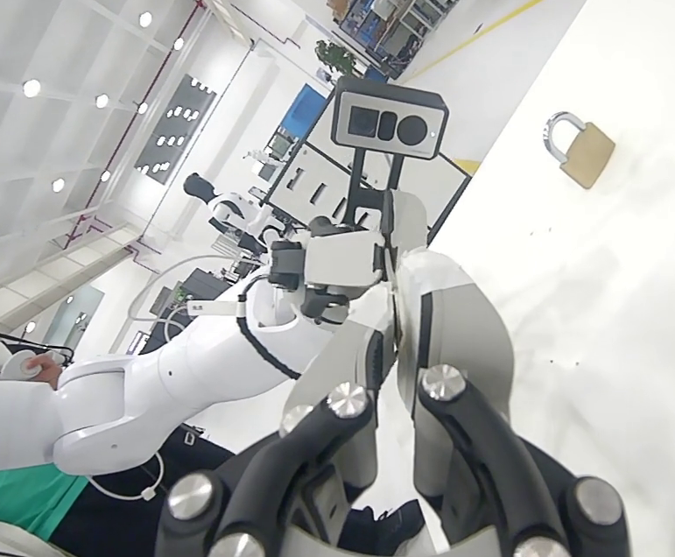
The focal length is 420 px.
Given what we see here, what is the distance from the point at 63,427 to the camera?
479 millimetres

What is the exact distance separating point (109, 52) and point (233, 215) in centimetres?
342.5

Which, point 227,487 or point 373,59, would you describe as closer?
point 227,487

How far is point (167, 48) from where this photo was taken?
5956 millimetres

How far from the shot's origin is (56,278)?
6.028 m

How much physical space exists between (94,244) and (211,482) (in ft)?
23.774

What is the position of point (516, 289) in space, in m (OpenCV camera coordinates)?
(0.162, 0.007, 0.354)

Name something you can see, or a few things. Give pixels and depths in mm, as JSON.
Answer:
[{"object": "padlock", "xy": [583, 150], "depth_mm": 329}]

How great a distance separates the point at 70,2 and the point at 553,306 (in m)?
5.577

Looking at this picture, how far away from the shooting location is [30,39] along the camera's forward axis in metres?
4.096

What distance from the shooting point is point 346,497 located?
0.289 feet

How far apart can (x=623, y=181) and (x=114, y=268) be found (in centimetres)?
687.3

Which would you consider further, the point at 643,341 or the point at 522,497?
the point at 643,341

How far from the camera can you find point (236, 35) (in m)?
5.931

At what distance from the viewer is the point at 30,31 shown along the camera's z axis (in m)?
4.033

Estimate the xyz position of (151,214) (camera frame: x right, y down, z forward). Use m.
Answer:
(-2.641, -0.970, 6.374)

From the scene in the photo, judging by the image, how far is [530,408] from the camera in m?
0.276

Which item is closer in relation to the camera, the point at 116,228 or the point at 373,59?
the point at 373,59
